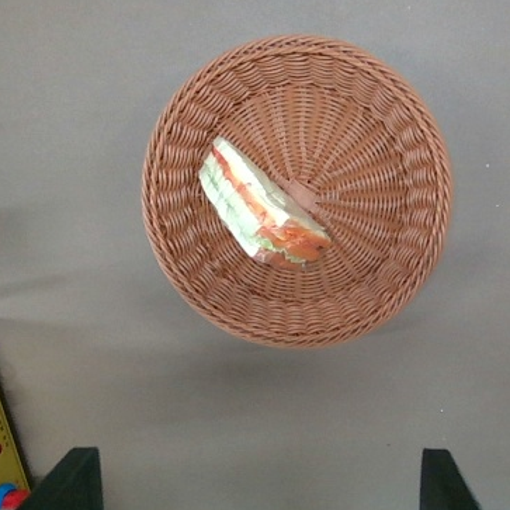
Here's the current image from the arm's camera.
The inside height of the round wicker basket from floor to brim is 4.3 cm.
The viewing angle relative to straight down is 12°.
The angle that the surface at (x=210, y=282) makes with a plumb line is 37°.
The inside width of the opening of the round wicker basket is 27.4 cm.
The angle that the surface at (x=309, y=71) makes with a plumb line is 38°.
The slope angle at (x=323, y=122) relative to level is 2°.
